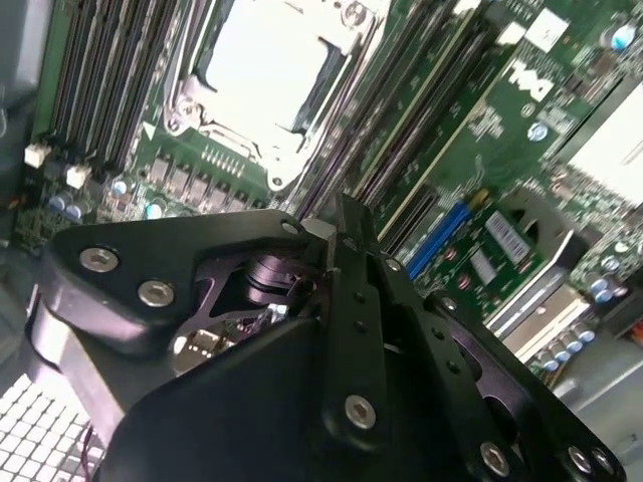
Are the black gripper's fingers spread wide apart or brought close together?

The gripper's fingers are brought close together.

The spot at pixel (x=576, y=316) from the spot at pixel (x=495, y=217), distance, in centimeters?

9.2

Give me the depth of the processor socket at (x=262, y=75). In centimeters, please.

17.0

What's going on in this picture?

A black robotic gripper is held over the inside of a computer, where a green motherboard with a metal-framed processor socket, long dark slots and a small add-in card can be seen.

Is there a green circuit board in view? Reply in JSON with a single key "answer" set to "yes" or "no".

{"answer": "yes"}

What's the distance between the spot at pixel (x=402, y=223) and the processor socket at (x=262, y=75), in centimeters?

9.8

